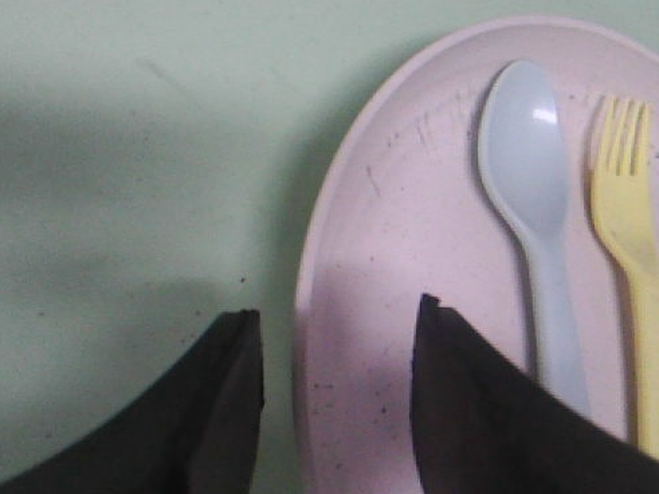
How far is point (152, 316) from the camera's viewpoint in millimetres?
147

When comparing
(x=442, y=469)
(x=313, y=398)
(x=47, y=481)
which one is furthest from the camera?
(x=313, y=398)

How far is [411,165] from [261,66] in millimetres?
48

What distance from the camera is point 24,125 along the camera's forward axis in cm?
14.2

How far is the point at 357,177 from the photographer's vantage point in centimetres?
15.7

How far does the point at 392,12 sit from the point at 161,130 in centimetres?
8.2

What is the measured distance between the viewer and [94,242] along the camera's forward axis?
14.4 centimetres

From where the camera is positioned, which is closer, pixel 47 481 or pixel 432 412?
pixel 47 481

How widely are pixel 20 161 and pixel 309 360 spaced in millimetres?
74

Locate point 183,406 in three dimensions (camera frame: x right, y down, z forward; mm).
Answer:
(-18, 20, 84)

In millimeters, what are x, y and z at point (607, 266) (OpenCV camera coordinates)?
(88, 6, 210)

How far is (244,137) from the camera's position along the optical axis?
0.539ft

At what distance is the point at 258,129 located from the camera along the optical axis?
0.167 meters

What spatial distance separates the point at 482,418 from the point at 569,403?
107 millimetres

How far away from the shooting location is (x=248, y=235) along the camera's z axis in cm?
16.0

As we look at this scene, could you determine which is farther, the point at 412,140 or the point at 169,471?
the point at 412,140

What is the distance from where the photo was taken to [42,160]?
142 millimetres

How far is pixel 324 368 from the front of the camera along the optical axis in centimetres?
15.4

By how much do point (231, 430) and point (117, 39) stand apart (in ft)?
0.333

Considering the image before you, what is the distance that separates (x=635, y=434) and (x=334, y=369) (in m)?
0.103

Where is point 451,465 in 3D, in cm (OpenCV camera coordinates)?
(1.8, 3.1, 9.8)

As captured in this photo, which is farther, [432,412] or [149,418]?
[432,412]

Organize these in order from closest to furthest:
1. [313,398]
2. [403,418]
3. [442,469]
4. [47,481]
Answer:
[47,481] < [442,469] < [313,398] < [403,418]
